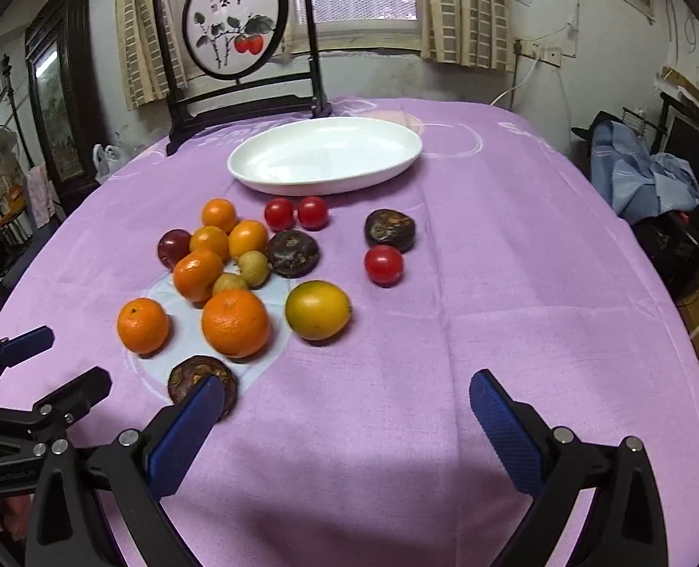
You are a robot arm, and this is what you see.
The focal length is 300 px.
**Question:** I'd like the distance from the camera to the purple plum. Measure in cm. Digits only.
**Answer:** 23.4

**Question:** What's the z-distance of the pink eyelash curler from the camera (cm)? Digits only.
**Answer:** not visible

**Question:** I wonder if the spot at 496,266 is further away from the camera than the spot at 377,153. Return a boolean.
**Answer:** false

